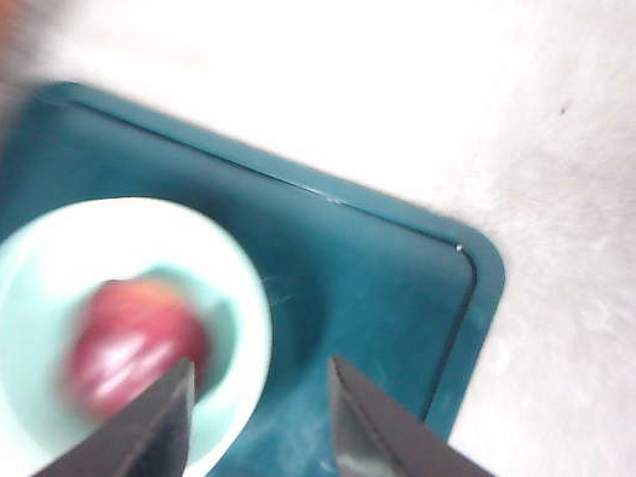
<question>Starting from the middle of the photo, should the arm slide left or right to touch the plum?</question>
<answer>left</answer>
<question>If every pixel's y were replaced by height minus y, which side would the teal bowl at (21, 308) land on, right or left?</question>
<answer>left</answer>
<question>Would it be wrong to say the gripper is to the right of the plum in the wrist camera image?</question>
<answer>no</answer>
